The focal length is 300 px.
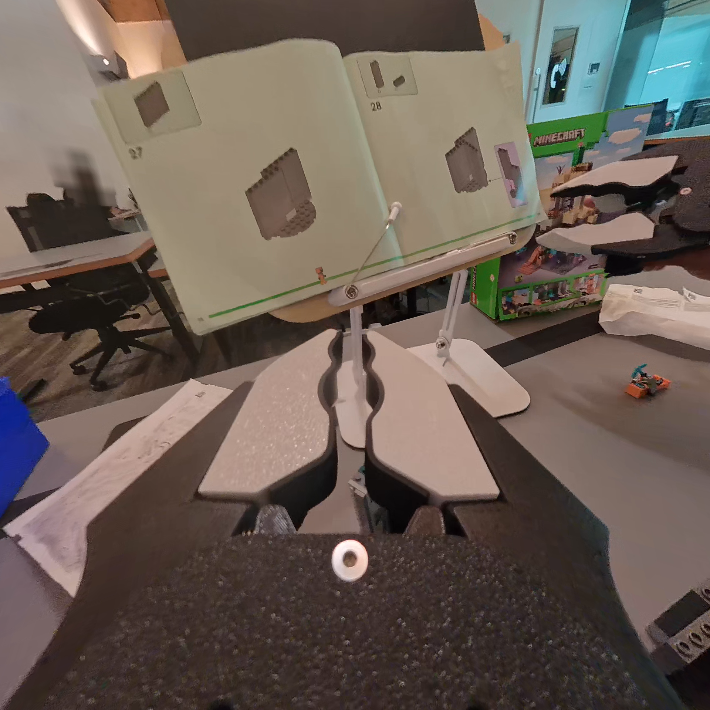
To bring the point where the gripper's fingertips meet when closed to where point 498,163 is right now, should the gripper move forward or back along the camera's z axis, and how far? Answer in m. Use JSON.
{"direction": "forward", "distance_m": 0.165}

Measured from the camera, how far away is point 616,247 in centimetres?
26.4

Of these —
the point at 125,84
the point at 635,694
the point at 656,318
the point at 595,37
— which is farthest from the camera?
the point at 595,37

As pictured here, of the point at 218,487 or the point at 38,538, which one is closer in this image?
the point at 218,487

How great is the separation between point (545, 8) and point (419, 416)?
632.9 cm

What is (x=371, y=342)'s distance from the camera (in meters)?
0.116

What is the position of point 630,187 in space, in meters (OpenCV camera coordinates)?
(0.250, -0.152, 0.270)

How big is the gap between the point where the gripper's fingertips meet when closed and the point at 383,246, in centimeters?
14.2

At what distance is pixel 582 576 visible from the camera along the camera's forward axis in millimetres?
51

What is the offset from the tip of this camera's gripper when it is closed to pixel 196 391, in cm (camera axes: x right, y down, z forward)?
(-22.5, 6.2, 28.2)

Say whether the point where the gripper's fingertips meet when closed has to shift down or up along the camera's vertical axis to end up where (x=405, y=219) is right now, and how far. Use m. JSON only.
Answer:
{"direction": "up", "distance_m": 0.115}

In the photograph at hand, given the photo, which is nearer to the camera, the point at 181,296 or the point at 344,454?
the point at 181,296

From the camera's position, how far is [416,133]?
271 mm

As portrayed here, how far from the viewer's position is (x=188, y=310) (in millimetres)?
221

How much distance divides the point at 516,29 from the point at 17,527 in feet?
20.130

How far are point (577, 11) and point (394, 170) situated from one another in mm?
6429

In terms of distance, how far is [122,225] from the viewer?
3.378 meters

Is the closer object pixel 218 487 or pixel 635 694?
pixel 635 694

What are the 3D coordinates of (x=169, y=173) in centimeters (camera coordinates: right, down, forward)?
(-13.2, -12.8, 21.1)

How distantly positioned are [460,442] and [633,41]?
7088 millimetres

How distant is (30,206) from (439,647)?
276.2cm

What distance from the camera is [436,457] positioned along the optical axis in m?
0.071

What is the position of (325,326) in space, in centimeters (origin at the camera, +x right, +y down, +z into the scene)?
(-20.8, -19.8, 208.6)

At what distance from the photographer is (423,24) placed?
27.2 cm

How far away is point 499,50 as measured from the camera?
29.9 cm

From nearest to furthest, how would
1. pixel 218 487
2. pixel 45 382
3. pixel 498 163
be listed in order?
pixel 218 487, pixel 498 163, pixel 45 382

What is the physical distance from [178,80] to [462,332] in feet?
1.447
